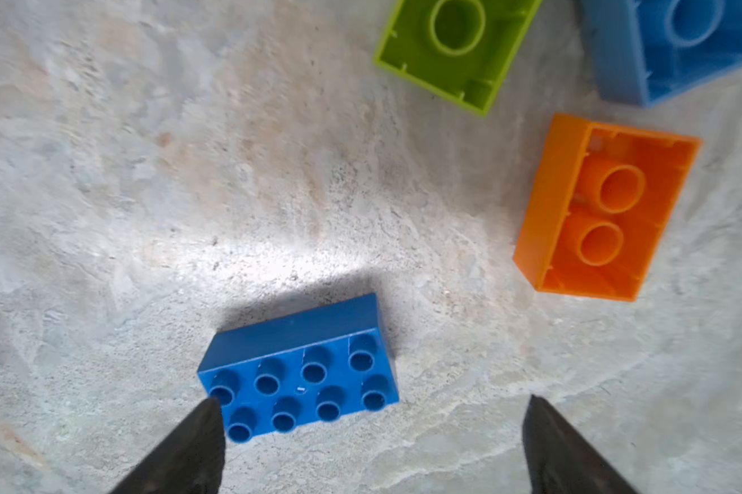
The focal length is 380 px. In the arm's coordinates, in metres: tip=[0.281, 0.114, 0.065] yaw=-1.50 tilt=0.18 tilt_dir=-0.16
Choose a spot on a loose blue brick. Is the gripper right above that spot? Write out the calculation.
Loose blue brick: pixel (306, 376)
Going straight down, the gripper lands at: (367, 336)
Error right in the image ≈ -0.020 m
Error up in the image ≈ -0.012 m
Image right, in the arm's axes = (cos(yaw), sin(yaw)) = (cos(-1.50), sin(-1.50)) = (0.071, -0.997)
Image up, in the arm's axes = (-sin(yaw), cos(yaw)) = (0.997, 0.071)
Move = error right × image right + error up × image up = -0.020 × (0.071, -0.997) + (-0.012) × (0.997, 0.071) = (-0.013, 0.019) m
Target = tip + move = (0.281, 0.114) + (-0.013, 0.019) = (0.268, 0.133) m
Length of the move = √((-0.013)² + 0.019²) = 0.023 m
Lined up (within 0.02 m)? 0.023 ≥ 0.02, so no
